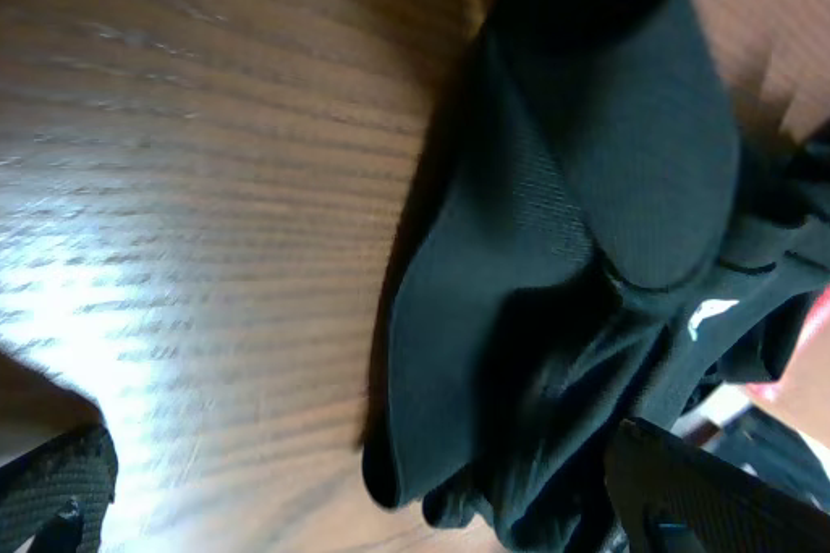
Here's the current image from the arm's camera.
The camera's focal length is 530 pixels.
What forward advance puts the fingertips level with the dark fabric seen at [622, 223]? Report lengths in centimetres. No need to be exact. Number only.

3

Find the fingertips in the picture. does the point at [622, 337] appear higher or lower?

higher

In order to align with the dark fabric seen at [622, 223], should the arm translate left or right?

right

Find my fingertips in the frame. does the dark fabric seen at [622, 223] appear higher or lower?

higher

